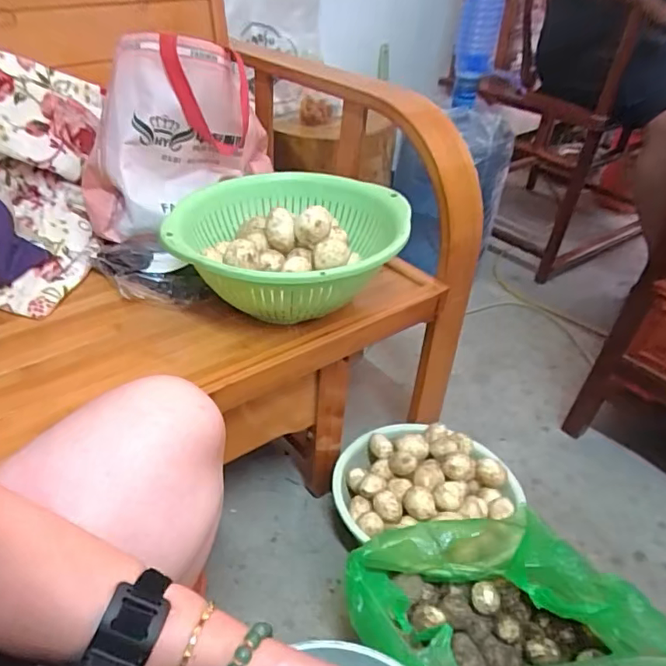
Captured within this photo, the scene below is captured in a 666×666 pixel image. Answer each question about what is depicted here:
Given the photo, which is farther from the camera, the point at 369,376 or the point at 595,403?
the point at 369,376

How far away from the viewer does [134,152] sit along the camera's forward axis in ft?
2.389

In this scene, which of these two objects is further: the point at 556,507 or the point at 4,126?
the point at 556,507

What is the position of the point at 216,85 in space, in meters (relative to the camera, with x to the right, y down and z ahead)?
(-0.158, -0.326, 0.740)

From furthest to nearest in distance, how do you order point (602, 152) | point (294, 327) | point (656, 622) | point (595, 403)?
1. point (602, 152)
2. point (595, 403)
3. point (294, 327)
4. point (656, 622)

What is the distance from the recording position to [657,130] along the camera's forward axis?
1166 mm

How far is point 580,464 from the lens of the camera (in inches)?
39.91

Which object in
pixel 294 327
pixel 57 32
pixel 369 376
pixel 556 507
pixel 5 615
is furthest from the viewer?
pixel 369 376

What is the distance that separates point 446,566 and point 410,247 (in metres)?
0.884

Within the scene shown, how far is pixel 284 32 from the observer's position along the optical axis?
125.5 cm

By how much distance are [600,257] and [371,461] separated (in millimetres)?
1068

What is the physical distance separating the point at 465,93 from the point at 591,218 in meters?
0.740

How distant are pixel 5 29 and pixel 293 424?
69.7 centimetres

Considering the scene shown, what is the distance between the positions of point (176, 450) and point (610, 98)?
1.204 metres

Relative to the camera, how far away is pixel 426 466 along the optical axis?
813 mm

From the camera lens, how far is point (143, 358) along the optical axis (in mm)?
614

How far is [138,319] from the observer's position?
0.670 metres

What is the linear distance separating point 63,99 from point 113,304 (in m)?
0.333

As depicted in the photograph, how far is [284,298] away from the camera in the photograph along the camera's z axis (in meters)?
0.598

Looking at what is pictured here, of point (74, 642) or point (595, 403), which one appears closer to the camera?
point (74, 642)

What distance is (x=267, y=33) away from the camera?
1220mm

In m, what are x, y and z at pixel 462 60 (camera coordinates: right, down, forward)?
(0.270, -0.580, 1.258)

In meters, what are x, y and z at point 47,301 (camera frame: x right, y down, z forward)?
(-0.367, -0.041, 0.669)
